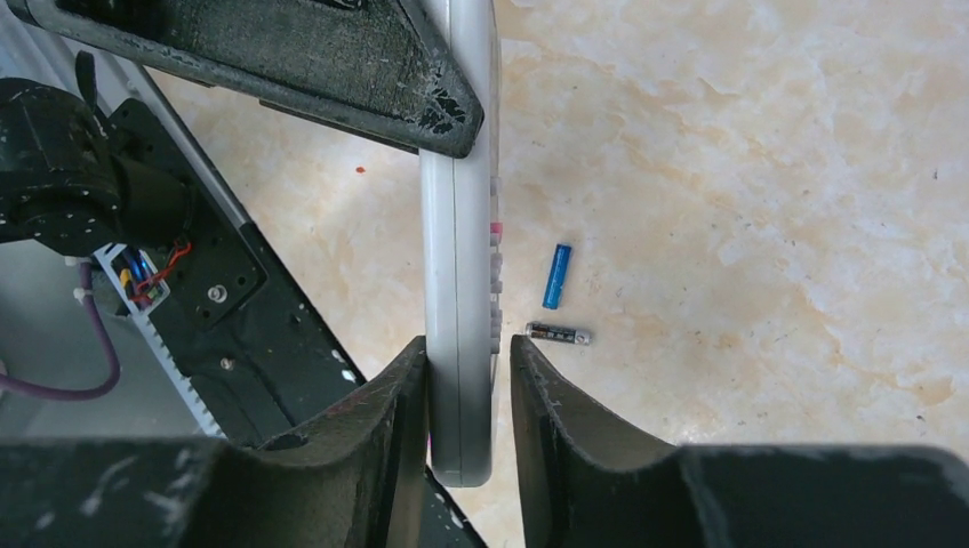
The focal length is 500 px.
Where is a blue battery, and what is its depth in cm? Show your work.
Position in the image: (563, 250)
Endpoints: (549, 309), (565, 244)
Apparent size = √((565 - 549)² + (309 - 244)²) = 67 px
Physical size ≈ 4.3 cm
Distance from the camera = focal length × physical size / apparent size = 500 × 4.3 / 67 = 32.1 cm
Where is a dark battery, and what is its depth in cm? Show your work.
Position in the image: (543, 331)
Endpoints: (525, 328), (591, 339)
Apparent size = √((591 - 525)² + (339 - 328)²) = 67 px
Physical size ≈ 4.2 cm
Distance from the camera = focal length × physical size / apparent size = 500 × 4.2 / 67 = 31.3 cm
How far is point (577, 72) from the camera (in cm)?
33.3
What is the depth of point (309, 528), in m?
0.05
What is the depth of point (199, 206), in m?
0.38
